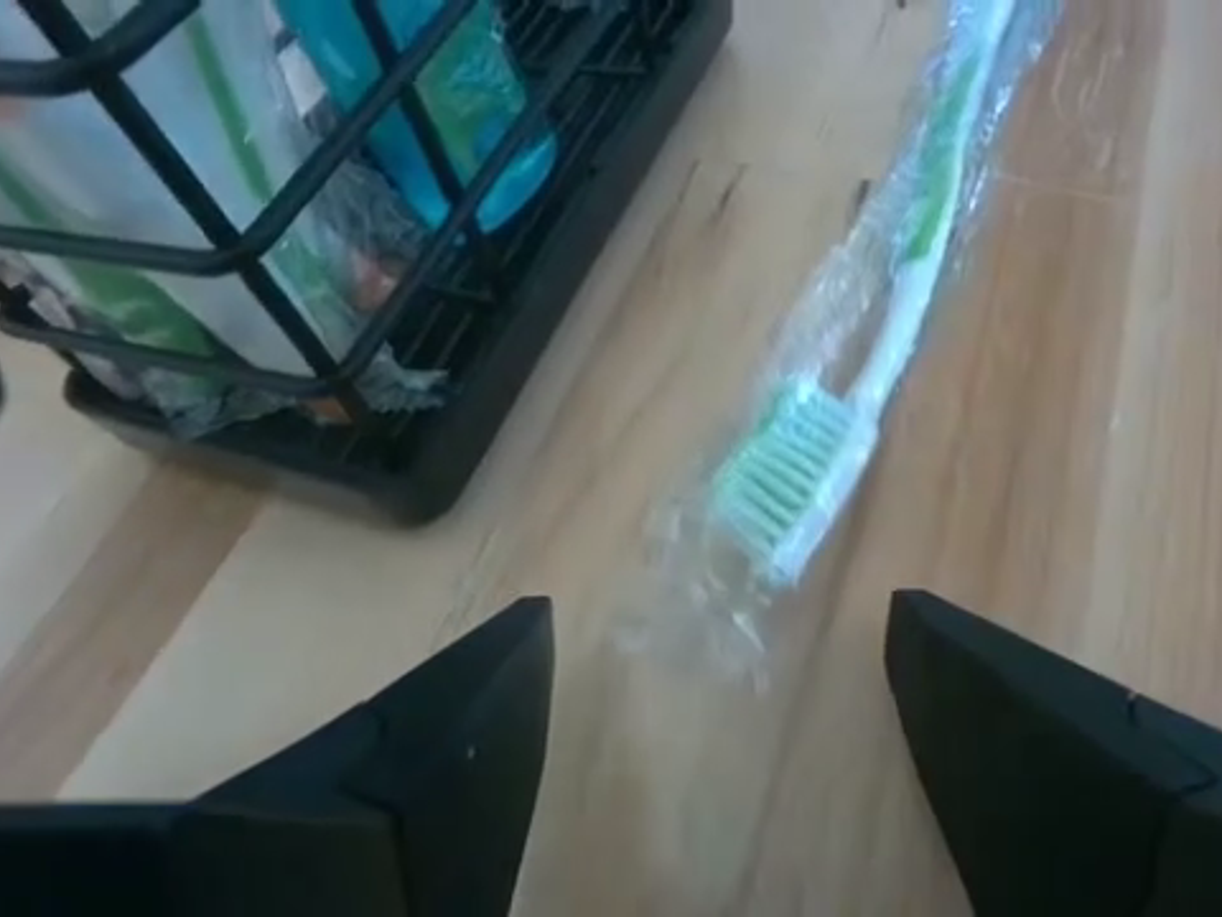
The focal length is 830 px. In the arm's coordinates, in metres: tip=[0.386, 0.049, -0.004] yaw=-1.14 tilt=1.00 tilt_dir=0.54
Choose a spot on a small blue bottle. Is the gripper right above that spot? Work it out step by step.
Small blue bottle: pixel (474, 92)
Spot straight below the gripper: (739, 635)
Gap right in the picture ≈ -0.036 m
Gap up in the picture ≈ 0.082 m
Picture right, in the arm's axes = (cos(yaw), sin(yaw)) = (cos(-1.14), sin(-1.14)) = (0.418, -0.909)
Picture up, in the arm's axes = (-sin(yaw), cos(yaw)) = (0.909, 0.418)
Move = gap right · picture right + gap up · picture up = -0.036 · (0.418, -0.909) + 0.082 · (0.909, 0.418) = (0.059, 0.067) m
Goal = tip + move = (0.386, 0.049) + (0.059, 0.067) = (0.445, 0.116) m
Distance to move = √(0.059² + 0.067²) = 0.089 m
Lined up (within 0.02 m)? 0.089 ≥ 0.02, so no
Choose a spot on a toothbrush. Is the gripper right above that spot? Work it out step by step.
Toothbrush: pixel (785, 485)
Spot straight below the gripper: (739, 635)
Gap right in the picture ≈ 0.008 m
Gap up in the picture ≈ 0.016 m
Picture right, in the arm's axes = (cos(yaw), sin(yaw)) = (cos(-1.14), sin(-1.14)) = (0.418, -0.909)
Picture up, in the arm's axes = (-sin(yaw), cos(yaw)) = (0.909, 0.418)
Move = gap right · picture right + gap up · picture up = 0.008 · (0.418, -0.909) + 0.016 · (0.909, 0.418) = (0.018, -0.001) m
Goal = tip + move = (0.386, 0.049) + (0.018, -0.001) = (0.404, 0.048) m
Distance to move = √(0.018² + (-0.001)²) = 0.018 m
Lined up (within 0.02 m)? 0.018 < 0.02, so yes
